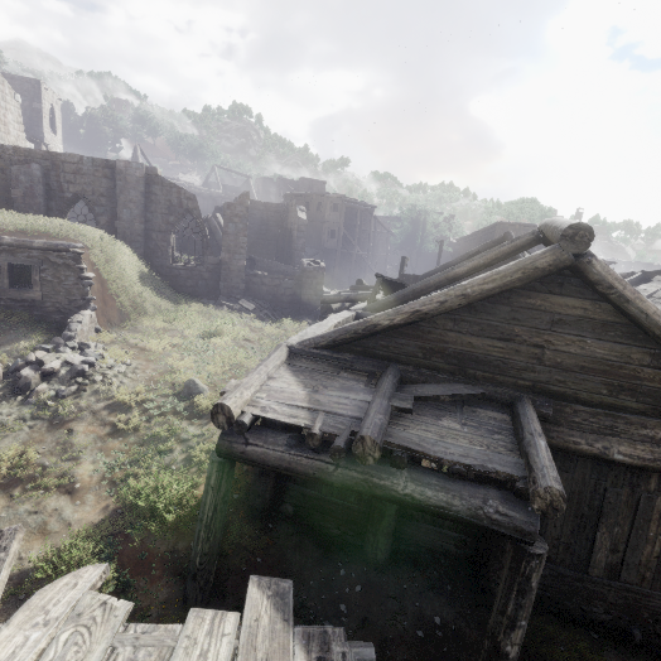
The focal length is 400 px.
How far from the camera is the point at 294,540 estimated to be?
26.4ft

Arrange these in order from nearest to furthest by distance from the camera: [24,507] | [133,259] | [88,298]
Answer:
[24,507] < [88,298] < [133,259]

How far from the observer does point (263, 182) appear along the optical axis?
229 ft

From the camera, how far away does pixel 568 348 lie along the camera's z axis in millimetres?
6529

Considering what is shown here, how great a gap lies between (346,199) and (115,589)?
42.3 metres

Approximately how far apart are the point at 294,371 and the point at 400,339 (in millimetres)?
2027

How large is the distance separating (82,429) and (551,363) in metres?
10.5

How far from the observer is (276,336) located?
19265mm

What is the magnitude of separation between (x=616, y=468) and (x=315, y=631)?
18.5 ft

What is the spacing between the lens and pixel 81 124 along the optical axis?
7795 centimetres

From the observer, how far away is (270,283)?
2410cm

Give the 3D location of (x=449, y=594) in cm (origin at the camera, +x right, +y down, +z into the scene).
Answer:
(215, 477, 718)

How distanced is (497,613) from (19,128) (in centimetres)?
3746

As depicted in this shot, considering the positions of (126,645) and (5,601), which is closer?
(126,645)

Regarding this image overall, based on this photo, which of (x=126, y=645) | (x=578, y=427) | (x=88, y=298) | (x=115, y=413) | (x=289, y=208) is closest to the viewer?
(x=126, y=645)

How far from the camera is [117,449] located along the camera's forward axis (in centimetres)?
970

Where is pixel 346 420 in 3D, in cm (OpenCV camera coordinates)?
(24, 136, 608)

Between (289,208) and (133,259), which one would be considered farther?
(289,208)

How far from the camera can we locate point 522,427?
602 centimetres

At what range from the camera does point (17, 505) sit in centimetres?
791

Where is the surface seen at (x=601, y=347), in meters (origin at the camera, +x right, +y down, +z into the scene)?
(4.30, 0.27, 6.37)

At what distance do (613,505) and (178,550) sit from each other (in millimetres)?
7677

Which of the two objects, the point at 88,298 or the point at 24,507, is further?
the point at 88,298
